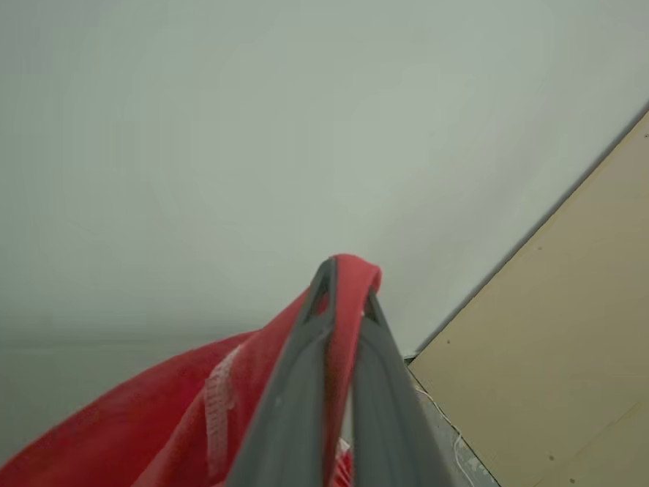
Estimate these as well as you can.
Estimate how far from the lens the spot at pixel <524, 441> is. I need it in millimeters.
~867 millimeters
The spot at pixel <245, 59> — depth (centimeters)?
~38 centimeters
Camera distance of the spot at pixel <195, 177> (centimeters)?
~44 centimeters
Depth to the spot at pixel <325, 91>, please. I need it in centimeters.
~44 centimeters
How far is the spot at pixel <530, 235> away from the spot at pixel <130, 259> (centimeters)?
~92 centimeters
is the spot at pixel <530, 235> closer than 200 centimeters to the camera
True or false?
true
